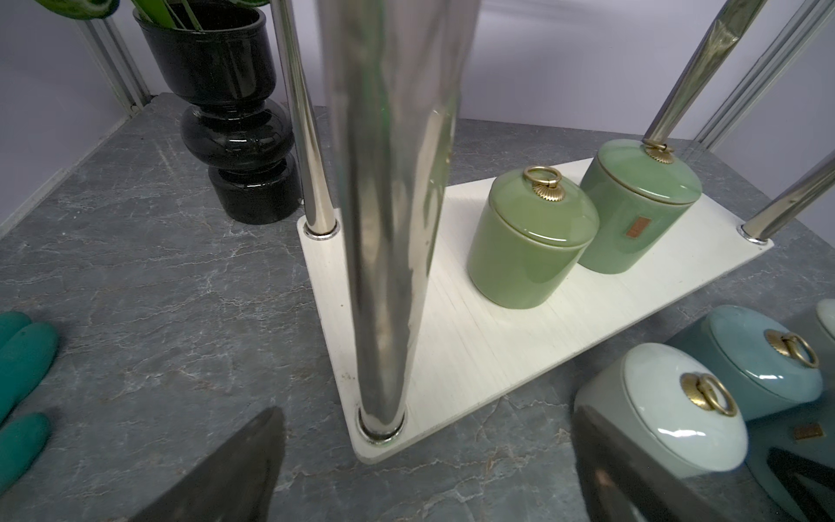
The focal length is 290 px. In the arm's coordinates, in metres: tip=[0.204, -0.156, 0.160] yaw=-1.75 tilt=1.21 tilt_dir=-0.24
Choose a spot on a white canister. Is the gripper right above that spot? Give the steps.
White canister: pixel (656, 394)
Where the gripper would land: (388, 486)
Gap right in the image ≈ 0.158 m
Gap up in the image ≈ 0.037 m
Image right, in the arm's axes = (cos(yaw), sin(yaw)) = (cos(-1.75), sin(-1.75)) = (-0.178, -0.984)
Image up, in the arm's axes = (-sin(yaw), cos(yaw)) = (0.984, -0.178)
Move = gap right · image right + gap up · image up = 0.158 · (-0.178, -0.984) + 0.037 · (0.984, -0.178) = (0.008, -0.162) m
Goal = tip + move = (0.204, -0.156) + (0.008, -0.162) = (0.212, -0.318) m
Distance to move = √(0.008² + (-0.162)²) = 0.162 m
Lined up (within 0.02 m)? 0.162 ≥ 0.02, so no
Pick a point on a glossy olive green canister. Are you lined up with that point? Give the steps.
Glossy olive green canister: pixel (535, 232)
Where the gripper would land: (388, 486)
Gap right in the image ≈ 0.072 m
Gap up in the image ≈ 0.104 m
Image right, in the arm's axes = (cos(yaw), sin(yaw)) = (cos(-1.75), sin(-1.75)) = (-0.178, -0.984)
Image up, in the arm's axes = (-sin(yaw), cos(yaw)) = (0.984, -0.178)
Move = gap right · image right + gap up · image up = 0.072 · (-0.178, -0.984) + 0.104 · (0.984, -0.178) = (0.090, -0.089) m
Goal = tip + move = (0.204, -0.156) + (0.090, -0.089) = (0.294, -0.245) m
Distance to move = √(0.090² + (-0.089)²) = 0.127 m
Lined up (within 0.02 m)? 0.127 ≥ 0.02, so no
